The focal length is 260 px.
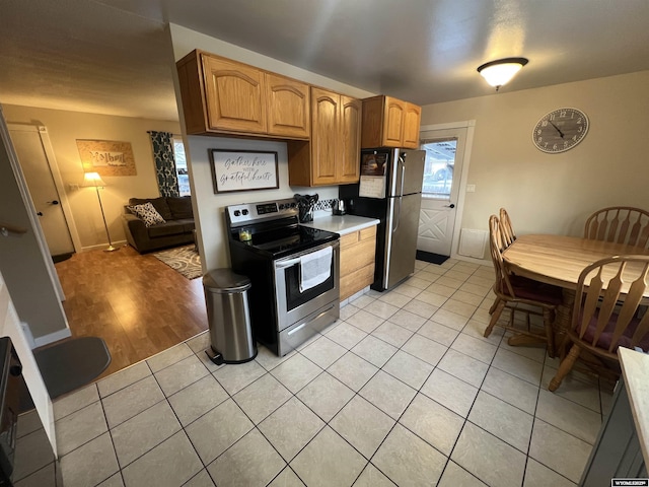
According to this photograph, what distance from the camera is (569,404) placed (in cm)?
162

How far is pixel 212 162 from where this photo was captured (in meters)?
2.01

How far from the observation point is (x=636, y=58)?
2252 mm

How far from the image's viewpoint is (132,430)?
4.85 ft

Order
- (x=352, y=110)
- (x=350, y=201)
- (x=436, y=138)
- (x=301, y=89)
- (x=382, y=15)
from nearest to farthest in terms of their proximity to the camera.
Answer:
(x=382, y=15), (x=301, y=89), (x=352, y=110), (x=350, y=201), (x=436, y=138)

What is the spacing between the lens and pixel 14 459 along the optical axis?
0.78 meters

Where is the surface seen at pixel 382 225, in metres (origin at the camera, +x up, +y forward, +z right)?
(0.19, 2.82, 0.64)

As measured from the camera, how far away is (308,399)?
1675mm

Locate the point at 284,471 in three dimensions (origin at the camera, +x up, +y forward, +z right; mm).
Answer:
(-1132, 1281, -199)

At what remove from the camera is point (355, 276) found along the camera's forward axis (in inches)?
106

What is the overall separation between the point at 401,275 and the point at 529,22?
7.89 ft

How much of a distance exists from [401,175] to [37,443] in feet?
9.58

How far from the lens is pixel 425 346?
215 cm

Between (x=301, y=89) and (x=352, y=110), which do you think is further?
(x=352, y=110)

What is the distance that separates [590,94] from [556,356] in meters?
2.83

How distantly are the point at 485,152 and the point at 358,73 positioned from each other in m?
2.15

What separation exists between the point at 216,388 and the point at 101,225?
4.66 meters

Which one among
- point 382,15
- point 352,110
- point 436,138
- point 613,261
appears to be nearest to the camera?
point 613,261

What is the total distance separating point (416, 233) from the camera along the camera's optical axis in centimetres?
329

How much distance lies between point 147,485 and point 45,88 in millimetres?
4216

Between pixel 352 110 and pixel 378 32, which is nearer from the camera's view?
pixel 378 32

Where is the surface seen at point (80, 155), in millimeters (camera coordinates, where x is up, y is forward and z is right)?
(1483, 4355, -4124)

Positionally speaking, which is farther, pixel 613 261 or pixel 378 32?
pixel 378 32
